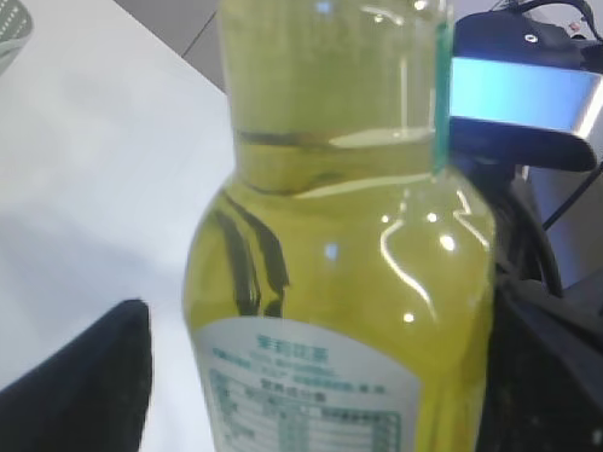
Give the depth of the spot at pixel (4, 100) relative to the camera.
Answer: about 0.521 metres
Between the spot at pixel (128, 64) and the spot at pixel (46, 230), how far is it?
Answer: about 0.270 metres
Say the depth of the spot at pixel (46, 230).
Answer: about 0.473 metres
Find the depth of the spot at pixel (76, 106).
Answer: about 0.575 metres
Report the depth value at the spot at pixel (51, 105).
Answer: about 0.553 metres
